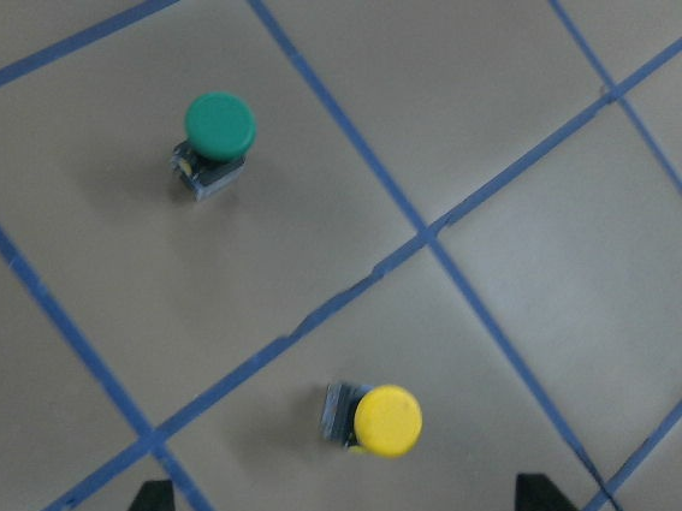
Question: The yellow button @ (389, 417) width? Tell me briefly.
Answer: To fit around the yellow button @ (389, 417), the fingers should spread 3.7 centimeters.

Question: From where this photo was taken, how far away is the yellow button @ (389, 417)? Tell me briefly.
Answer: The yellow button @ (389, 417) appears at a camera distance of 29.5 centimeters.

